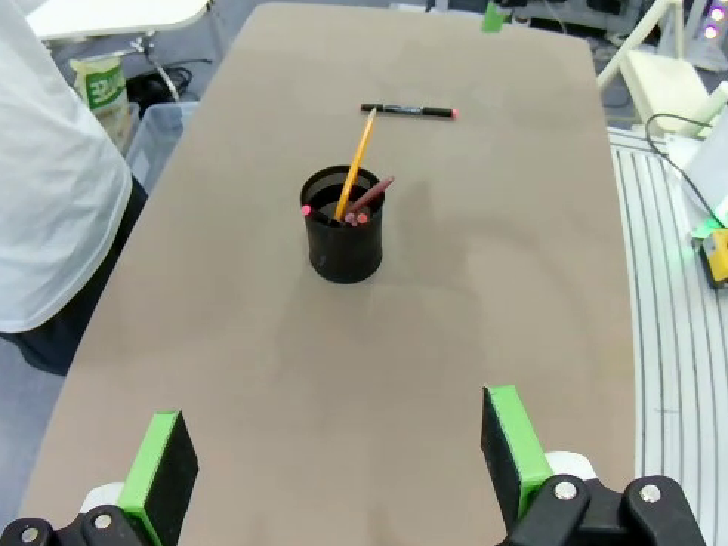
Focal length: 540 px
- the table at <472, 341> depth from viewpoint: 55 centimetres.
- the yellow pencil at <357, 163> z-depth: 53 centimetres.
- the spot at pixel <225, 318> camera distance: 56 centimetres.
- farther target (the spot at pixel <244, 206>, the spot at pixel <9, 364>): The spot at pixel <9, 364>.
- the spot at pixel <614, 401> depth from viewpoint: 51 centimetres.
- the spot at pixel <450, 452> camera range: 49 centimetres.
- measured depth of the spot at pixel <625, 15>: 225 centimetres.
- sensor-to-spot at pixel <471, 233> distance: 62 centimetres.
